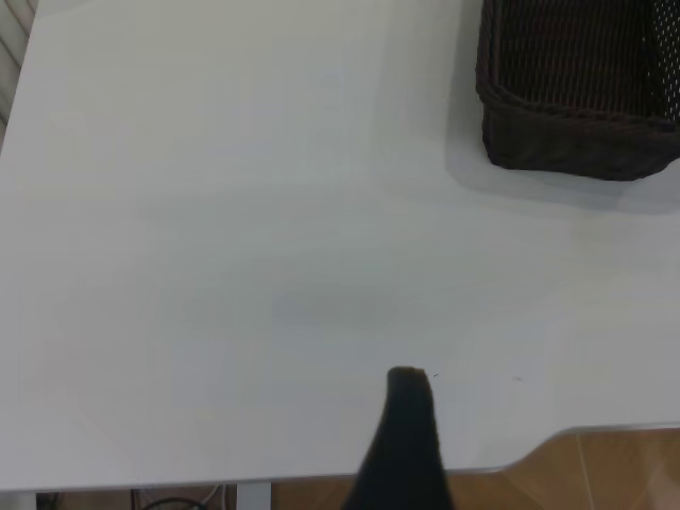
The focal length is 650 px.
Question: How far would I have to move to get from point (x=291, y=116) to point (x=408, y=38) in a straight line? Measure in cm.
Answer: 14.0

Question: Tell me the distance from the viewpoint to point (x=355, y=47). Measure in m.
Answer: 0.614

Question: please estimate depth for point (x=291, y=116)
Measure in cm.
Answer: 58.0

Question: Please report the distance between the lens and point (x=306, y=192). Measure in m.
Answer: 0.546

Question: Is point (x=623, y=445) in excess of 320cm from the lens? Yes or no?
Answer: No.

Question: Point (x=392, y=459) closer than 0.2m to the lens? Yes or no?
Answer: Yes.

